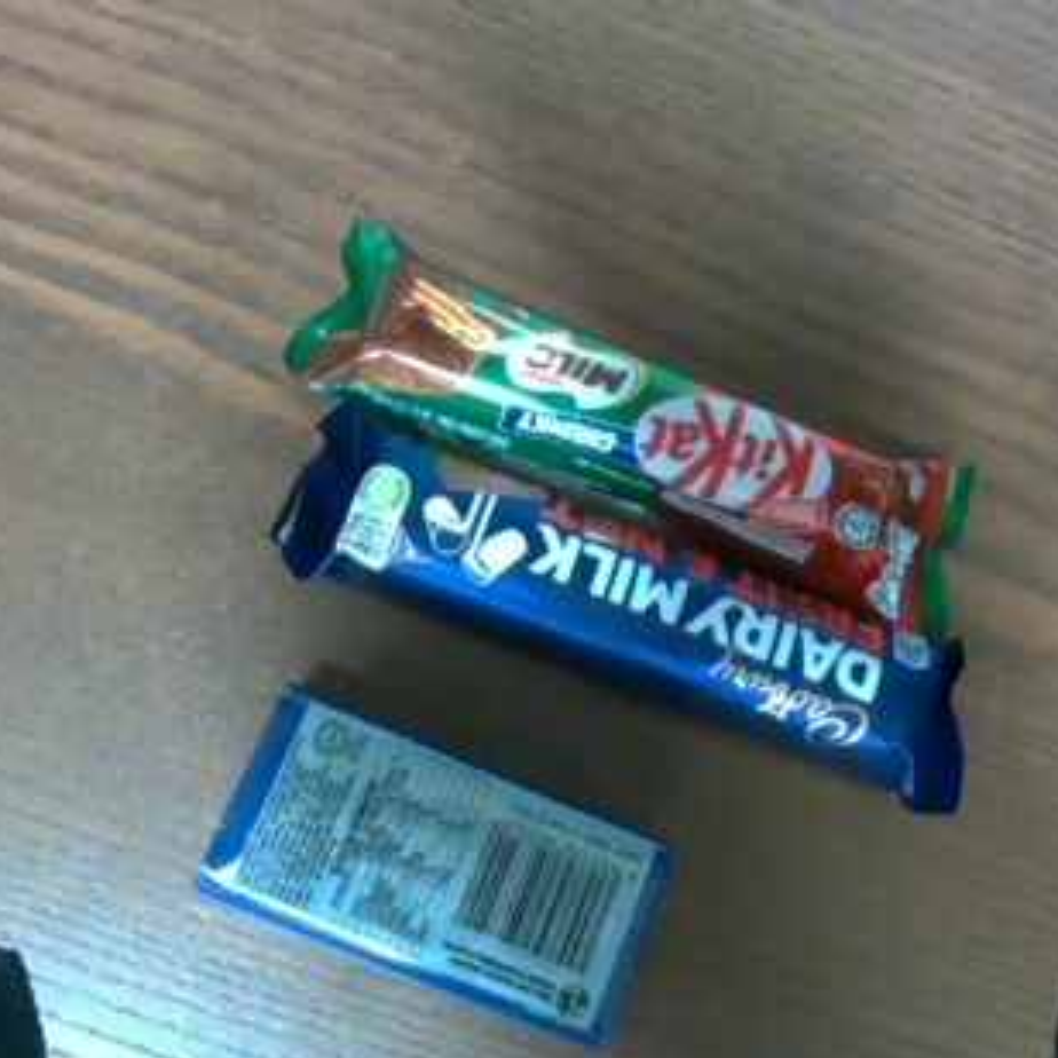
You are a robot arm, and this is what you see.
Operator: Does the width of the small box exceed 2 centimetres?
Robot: yep
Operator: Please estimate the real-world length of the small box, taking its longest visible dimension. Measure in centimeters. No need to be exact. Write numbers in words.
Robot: eight centimetres
